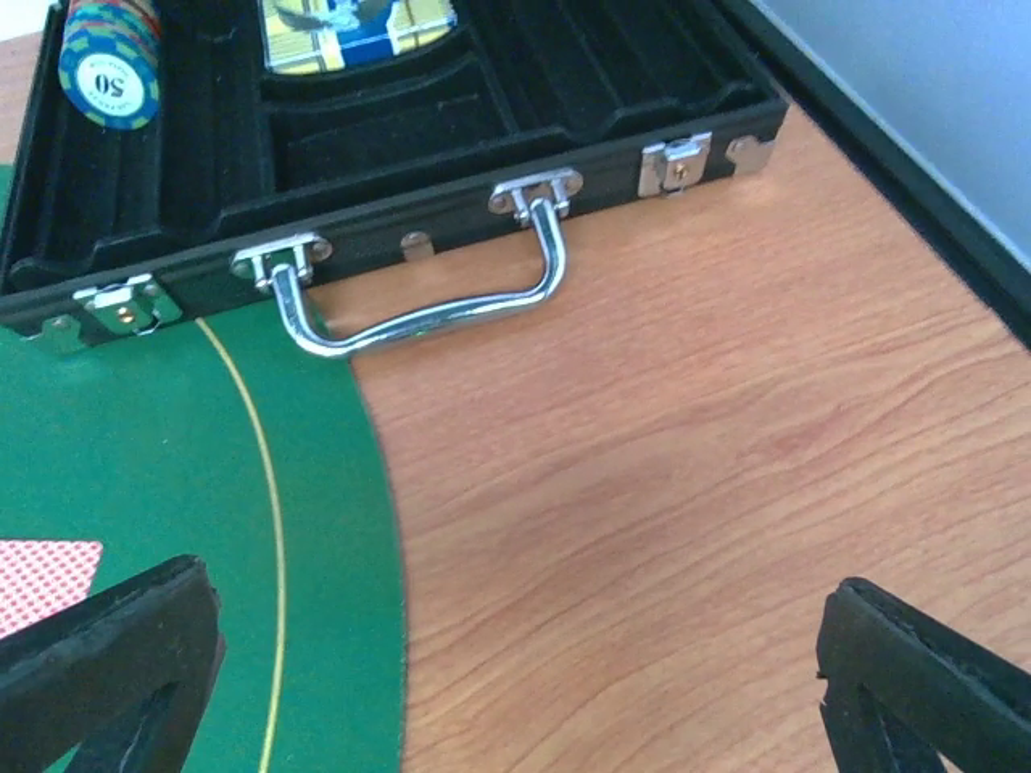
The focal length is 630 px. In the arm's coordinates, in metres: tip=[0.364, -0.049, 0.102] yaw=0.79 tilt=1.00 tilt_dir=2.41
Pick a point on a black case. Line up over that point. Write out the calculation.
Black case: pixel (366, 157)
Spot straight below the gripper: (551, 682)
Error right in the picture ≈ -0.076 m
Error up in the picture ≈ 0.206 m
Picture right, in the arm's axes = (cos(yaw), sin(yaw)) = (cos(0.79), sin(0.79)) = (0.704, 0.710)
Picture up, in the arm's axes = (-sin(yaw), cos(yaw)) = (-0.710, 0.704)
Move = error right * picture right + error up * picture up = -0.076 * (0.704, 0.710) + 0.206 * (-0.710, 0.704) = (-0.200, 0.091) m
New position = tip + move = (0.364, -0.049) + (-0.200, 0.091) = (0.164, 0.042) m
Distance to move = sqrt((-0.200)^2 + 0.091^2) = 0.220 m
Lined up to begin with (within 0.02 m)? 0.220 >= 0.02, so no
